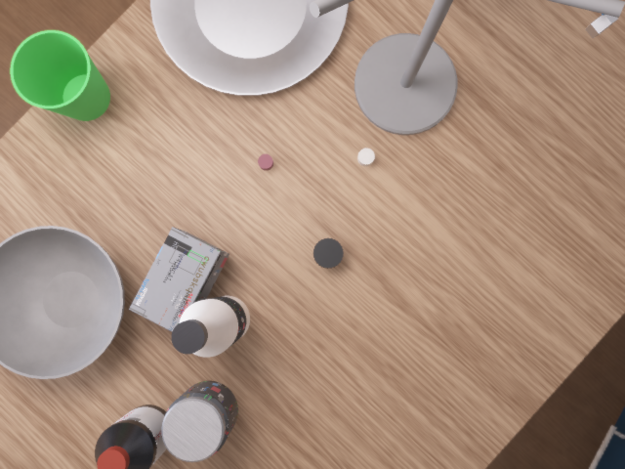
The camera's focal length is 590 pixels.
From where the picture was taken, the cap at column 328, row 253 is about 74 cm away.
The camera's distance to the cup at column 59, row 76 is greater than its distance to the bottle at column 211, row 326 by 19 cm.
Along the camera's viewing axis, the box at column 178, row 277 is 69 cm out.
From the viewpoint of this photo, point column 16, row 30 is 146 cm away.
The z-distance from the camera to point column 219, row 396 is 69 cm.
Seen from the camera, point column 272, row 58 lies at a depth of 78 cm.
